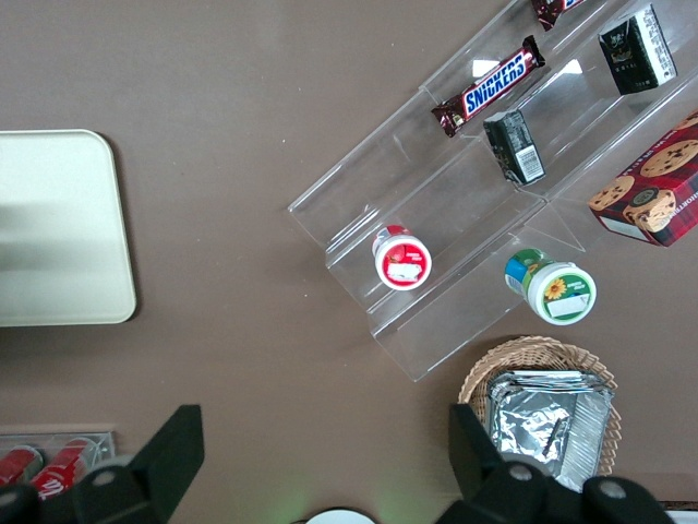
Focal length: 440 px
depth diff the spot at pixel [261, 201] - the spot at pixel [546, 261]: 20.1 centimeters.
viewer distance to the spot at pixel [199, 204]: 57.3 centimeters.
sensor-to-spot at pixel [120, 391] distance: 64.2 centimeters.
